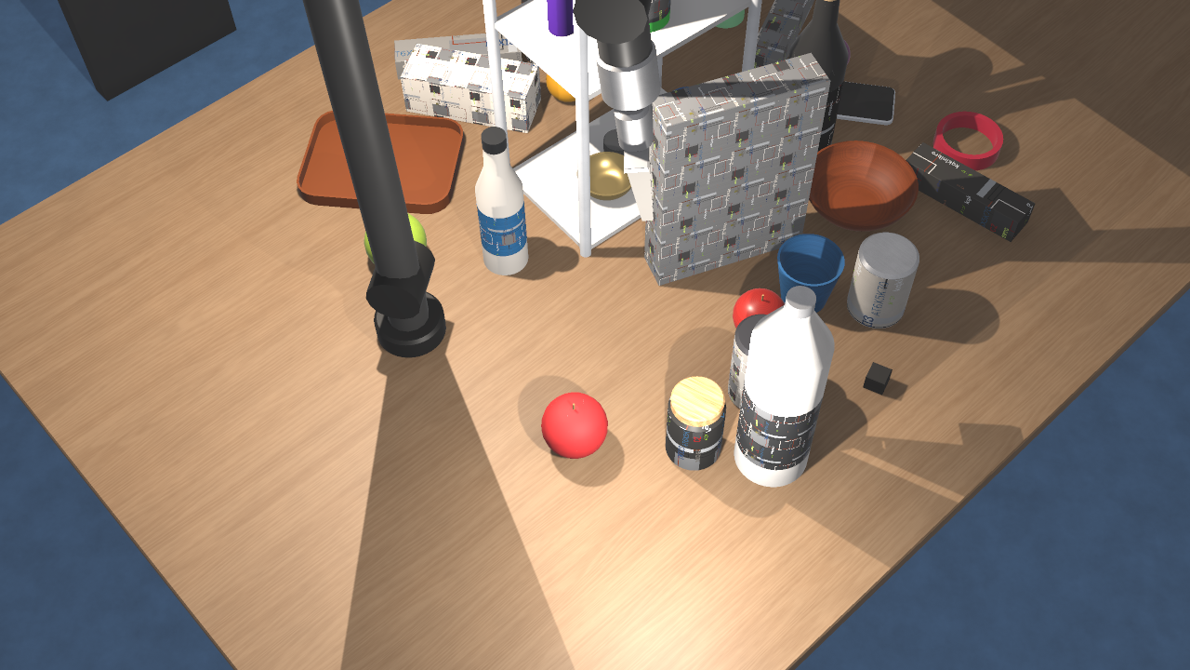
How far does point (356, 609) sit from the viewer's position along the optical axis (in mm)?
1469

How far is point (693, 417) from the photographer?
4.852 feet

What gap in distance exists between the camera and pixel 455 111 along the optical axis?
189.3 cm

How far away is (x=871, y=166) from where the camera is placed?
5.977ft

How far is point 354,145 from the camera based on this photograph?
138.0 cm

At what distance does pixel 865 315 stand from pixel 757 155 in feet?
0.832

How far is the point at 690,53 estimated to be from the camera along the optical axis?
198.6 centimetres

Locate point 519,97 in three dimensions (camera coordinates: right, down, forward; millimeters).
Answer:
(-106, -331, 1838)

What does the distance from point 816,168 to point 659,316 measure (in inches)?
12.53

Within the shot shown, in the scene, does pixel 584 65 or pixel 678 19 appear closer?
pixel 584 65

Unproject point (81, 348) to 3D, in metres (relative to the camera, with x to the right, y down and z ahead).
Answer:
(-0.654, 0.017, 1.680)

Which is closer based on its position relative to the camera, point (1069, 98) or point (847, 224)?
point (847, 224)

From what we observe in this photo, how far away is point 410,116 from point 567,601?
2.536 feet

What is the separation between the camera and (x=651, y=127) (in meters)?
1.299

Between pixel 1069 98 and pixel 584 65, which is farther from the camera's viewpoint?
pixel 1069 98

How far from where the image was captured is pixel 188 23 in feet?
9.592

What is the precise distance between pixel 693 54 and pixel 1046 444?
98.9 cm

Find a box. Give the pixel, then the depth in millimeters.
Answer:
[970, 193], 1765 millimeters
